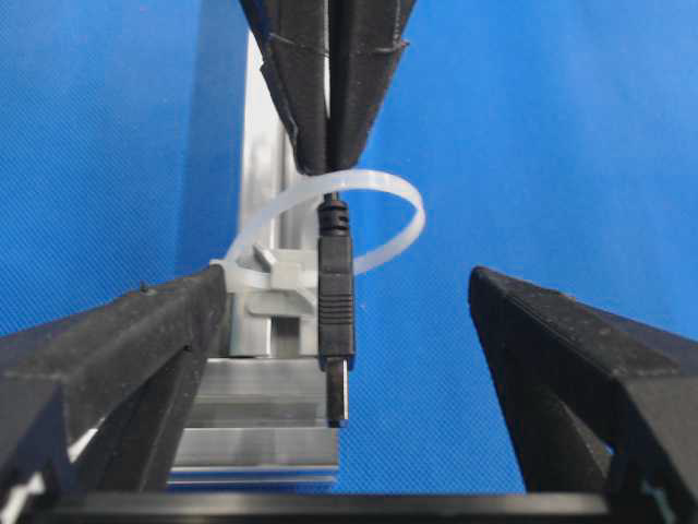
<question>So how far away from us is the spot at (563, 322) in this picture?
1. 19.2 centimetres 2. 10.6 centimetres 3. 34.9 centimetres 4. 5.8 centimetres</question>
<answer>2</answer>
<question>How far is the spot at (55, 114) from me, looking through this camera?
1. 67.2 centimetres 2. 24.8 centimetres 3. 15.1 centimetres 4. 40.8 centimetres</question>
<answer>2</answer>
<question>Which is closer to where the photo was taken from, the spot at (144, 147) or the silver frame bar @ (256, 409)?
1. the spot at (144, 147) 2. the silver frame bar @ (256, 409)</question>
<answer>2</answer>
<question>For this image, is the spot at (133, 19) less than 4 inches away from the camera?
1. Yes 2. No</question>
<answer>2</answer>
